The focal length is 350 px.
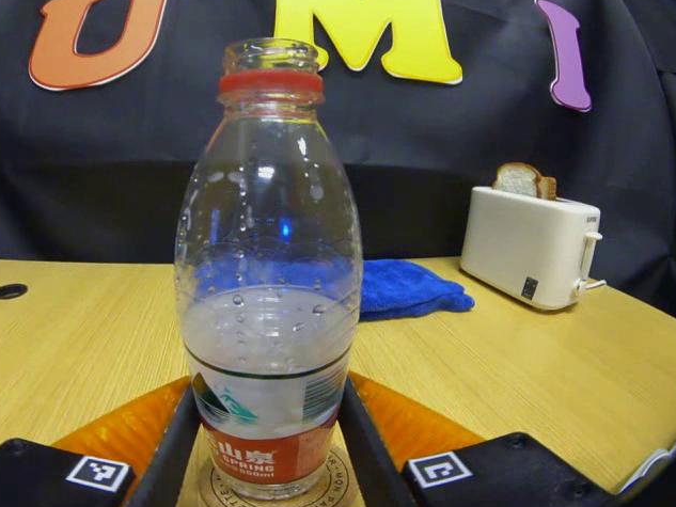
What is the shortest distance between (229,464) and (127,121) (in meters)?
0.49

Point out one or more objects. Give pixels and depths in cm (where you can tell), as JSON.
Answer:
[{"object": "folded blue cloth", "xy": [411, 287], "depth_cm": 37.6}, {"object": "white toaster", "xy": [532, 244], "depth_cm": 37.1}, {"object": "clear water bottle", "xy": [270, 279]}]

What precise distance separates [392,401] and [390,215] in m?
0.43

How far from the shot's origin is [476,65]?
19.16 inches

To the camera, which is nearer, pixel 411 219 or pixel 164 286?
pixel 164 286

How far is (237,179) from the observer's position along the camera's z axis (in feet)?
0.28

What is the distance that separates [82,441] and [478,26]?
0.77 metres

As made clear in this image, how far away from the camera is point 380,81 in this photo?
0.46m

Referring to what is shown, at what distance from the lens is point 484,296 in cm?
42.8

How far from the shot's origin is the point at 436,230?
1.848ft

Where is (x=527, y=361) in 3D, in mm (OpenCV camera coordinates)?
(190, 117, 283)

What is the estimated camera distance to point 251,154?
0.09 m

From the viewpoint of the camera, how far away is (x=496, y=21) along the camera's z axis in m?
0.47

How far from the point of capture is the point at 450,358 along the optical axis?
0.925 feet

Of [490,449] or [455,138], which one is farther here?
[455,138]

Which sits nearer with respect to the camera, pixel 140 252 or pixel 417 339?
pixel 417 339

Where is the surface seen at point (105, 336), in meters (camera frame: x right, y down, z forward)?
(-0.207, 0.090, 0.250)

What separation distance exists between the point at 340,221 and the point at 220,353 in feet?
0.19
